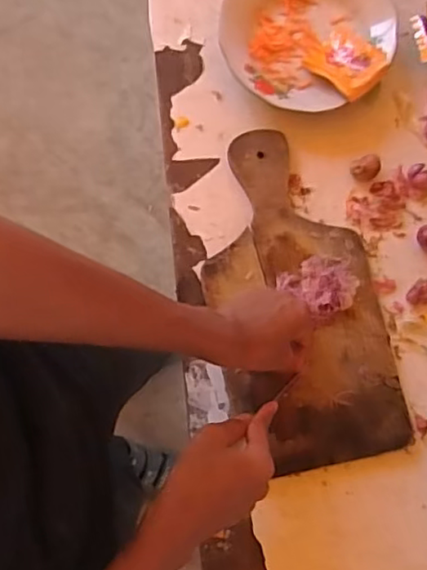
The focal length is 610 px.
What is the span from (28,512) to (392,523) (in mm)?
372

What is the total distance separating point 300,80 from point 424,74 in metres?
0.13

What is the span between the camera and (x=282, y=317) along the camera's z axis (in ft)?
1.73

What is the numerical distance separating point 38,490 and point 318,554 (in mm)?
318

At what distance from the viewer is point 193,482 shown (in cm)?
45.4

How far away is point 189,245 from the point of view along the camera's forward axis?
645mm

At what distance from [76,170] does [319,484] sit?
1.10 meters

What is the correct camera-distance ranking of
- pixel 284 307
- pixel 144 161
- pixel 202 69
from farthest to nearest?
1. pixel 144 161
2. pixel 202 69
3. pixel 284 307

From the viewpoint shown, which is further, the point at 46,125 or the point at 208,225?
the point at 46,125

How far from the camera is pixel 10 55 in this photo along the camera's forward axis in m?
1.60

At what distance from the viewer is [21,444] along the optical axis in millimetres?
359

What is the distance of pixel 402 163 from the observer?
26.29 inches

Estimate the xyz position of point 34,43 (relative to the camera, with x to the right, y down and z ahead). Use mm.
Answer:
(-460, -615, 1631)

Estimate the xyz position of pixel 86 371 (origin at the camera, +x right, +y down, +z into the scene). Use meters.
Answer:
(-0.100, 0.068, 0.479)

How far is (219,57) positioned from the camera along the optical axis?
2.362 ft

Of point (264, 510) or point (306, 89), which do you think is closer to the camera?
point (264, 510)

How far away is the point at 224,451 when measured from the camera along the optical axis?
482mm

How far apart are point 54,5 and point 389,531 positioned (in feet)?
5.26

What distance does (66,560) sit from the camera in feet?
1.19

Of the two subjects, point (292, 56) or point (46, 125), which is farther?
point (46, 125)

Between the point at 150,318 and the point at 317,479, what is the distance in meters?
0.28

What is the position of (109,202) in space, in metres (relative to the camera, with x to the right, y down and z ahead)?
(-0.247, -0.193, 1.479)

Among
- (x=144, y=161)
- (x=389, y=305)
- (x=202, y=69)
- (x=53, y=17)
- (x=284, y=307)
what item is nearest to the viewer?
(x=284, y=307)
